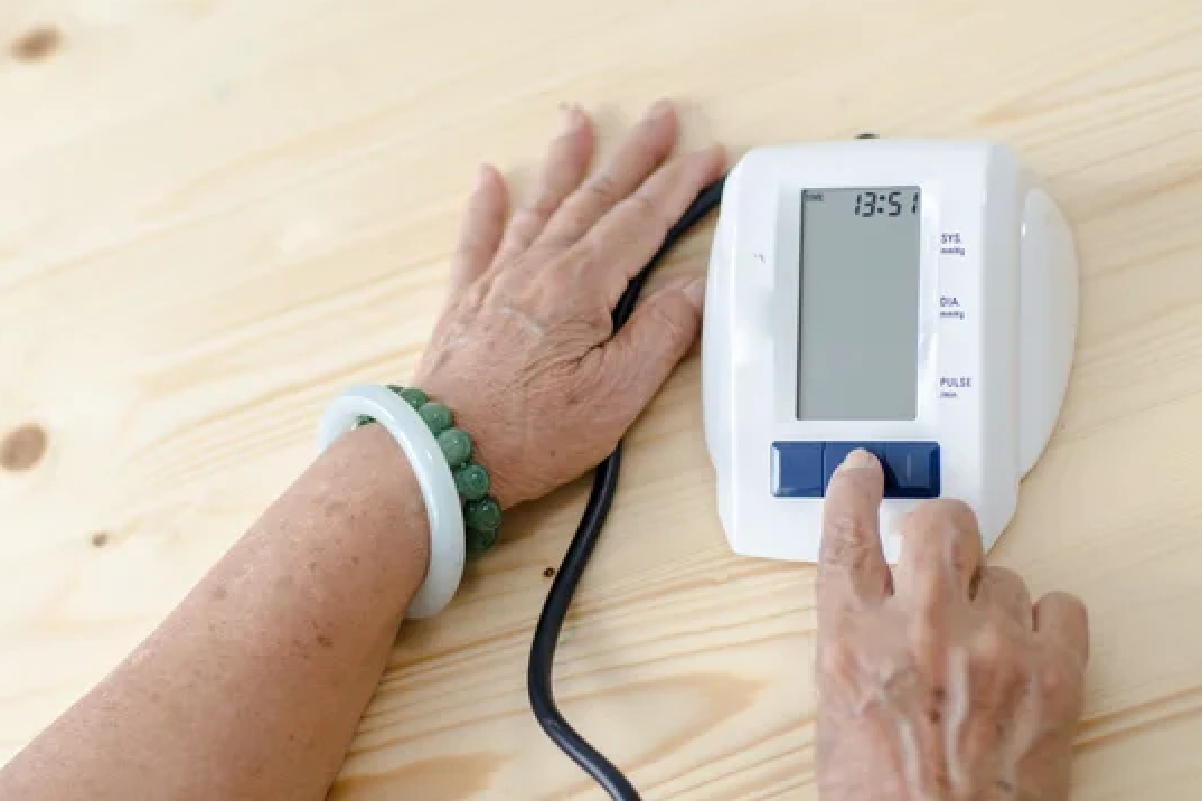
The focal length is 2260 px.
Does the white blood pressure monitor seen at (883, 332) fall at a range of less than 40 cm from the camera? Nope.
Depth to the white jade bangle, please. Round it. 79 cm.
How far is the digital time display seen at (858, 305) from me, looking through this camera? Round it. 77 cm.
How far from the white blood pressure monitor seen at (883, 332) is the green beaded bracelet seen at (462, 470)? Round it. 15 cm.
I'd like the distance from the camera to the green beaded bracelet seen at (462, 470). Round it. 80 cm.
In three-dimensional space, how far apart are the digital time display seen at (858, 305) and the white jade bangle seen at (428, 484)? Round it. 16 cm.
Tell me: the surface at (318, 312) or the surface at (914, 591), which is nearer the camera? The surface at (914, 591).
